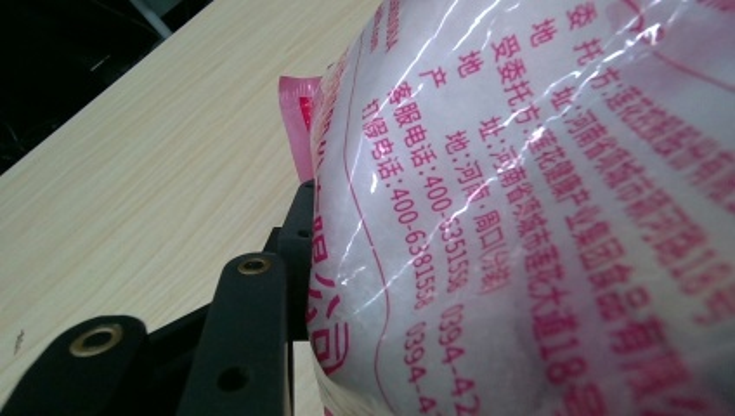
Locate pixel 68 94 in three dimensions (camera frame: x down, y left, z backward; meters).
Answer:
(-0.419, 1.098, -1.369)

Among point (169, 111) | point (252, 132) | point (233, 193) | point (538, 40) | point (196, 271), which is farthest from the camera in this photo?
point (169, 111)

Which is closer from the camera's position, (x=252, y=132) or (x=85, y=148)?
(x=252, y=132)

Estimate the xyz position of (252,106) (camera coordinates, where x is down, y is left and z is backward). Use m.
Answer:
(-0.076, 0.087, -0.282)

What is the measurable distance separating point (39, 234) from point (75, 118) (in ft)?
0.455

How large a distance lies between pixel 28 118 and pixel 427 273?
2006 millimetres

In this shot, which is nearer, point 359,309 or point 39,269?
point 359,309

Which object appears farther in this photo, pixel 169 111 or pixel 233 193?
pixel 169 111

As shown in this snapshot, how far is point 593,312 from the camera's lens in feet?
0.171

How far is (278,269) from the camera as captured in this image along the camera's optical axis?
0.075 metres

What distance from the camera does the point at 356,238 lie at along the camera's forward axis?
0.263ft

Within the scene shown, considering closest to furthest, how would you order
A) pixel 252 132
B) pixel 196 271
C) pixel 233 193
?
pixel 196 271 < pixel 233 193 < pixel 252 132

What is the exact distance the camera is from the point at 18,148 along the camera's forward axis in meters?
1.416

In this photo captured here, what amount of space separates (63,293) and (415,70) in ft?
0.946

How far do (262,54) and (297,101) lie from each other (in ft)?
0.648

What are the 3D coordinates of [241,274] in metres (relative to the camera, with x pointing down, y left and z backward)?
(0.013, 0.024, -0.072)

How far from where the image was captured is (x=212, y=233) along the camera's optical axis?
23.2 centimetres

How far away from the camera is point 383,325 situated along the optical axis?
0.072m

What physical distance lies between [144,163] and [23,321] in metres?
0.132

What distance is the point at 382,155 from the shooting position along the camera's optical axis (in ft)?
0.272

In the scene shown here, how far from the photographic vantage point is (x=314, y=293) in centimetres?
8.1

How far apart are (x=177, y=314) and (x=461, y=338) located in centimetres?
19.7

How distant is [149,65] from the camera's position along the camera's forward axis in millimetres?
374
